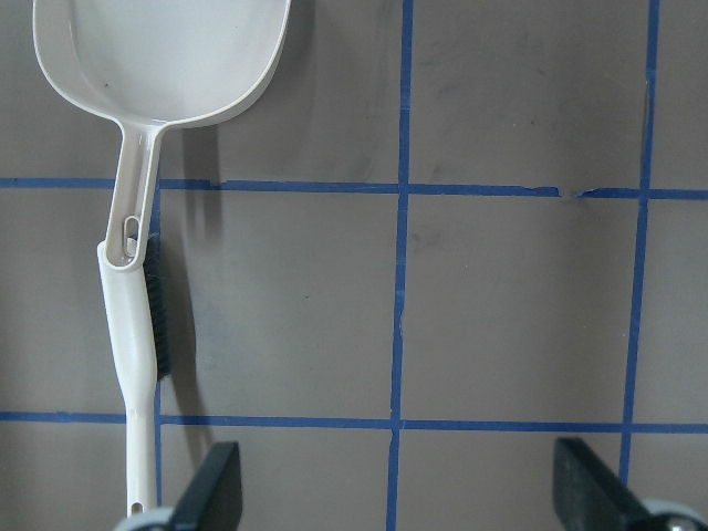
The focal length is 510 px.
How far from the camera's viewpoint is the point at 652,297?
20.09 inches

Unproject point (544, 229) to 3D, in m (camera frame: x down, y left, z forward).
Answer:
(-0.032, -0.182, 0.504)

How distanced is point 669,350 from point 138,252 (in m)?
0.518

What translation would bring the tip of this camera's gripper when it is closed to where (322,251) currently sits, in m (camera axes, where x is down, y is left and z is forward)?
(-0.070, 0.049, 0.347)

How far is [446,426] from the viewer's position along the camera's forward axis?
522 millimetres

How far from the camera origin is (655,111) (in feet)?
1.623

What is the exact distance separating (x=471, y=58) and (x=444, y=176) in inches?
4.53

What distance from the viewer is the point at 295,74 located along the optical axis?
492 mm

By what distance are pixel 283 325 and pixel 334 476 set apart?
0.541ft

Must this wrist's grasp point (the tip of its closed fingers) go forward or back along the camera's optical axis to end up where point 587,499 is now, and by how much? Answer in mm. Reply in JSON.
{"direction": "back", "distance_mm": 36}

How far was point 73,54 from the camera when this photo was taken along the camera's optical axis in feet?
1.600

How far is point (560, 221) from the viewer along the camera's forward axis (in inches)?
19.83

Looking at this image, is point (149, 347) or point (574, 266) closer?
point (149, 347)

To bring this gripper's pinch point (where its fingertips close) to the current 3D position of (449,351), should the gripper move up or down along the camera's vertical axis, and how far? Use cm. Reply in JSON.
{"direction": "down", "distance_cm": 3.0}

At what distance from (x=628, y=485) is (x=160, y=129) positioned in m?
0.572

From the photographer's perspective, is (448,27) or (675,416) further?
(675,416)

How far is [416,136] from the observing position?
1.630 feet

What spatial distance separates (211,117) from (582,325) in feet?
1.335

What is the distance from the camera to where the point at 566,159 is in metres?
0.499

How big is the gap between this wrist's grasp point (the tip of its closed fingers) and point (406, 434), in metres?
0.382

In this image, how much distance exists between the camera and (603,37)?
0.488 meters

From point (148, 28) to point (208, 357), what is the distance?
325mm

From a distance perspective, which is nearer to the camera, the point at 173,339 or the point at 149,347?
the point at 149,347

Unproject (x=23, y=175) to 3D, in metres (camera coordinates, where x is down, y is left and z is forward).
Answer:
(-0.085, 0.331, 0.501)

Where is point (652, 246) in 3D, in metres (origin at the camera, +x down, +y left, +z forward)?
(-0.016, -0.289, 0.506)
